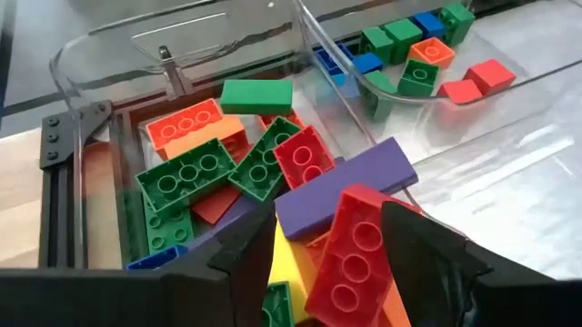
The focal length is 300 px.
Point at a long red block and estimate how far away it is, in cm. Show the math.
Location: (304, 157)
Edges: (281, 168), (323, 145)
Apparent size = sqrt((323 - 281)^2 + (168 - 145)^2) = 48 px
Real size ≈ 3.1 cm
Depth = focal length * real size / apparent size = 300 * 3.1 / 48 = 19.4 cm
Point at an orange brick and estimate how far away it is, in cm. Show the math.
Location: (429, 51)
Edges: (413, 45), (453, 57)
Apparent size = sqrt((453 - 413)^2 + (57 - 45)^2) = 42 px
Real size ≈ 4.2 cm
Depth = focal length * real size / apparent size = 300 * 4.2 / 42 = 30.0 cm
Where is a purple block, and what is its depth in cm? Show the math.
Location: (380, 169)
Edges: (281, 224), (405, 158)
Apparent size = sqrt((405 - 281)^2 + (224 - 158)^2) = 140 px
Real size ≈ 7.4 cm
Depth = focal length * real size / apparent size = 300 * 7.4 / 140 = 15.9 cm
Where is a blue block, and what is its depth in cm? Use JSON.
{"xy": [425, 19], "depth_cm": 31.6}
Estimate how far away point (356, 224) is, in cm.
12.4
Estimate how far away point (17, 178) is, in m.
0.267
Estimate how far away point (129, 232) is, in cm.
22.3
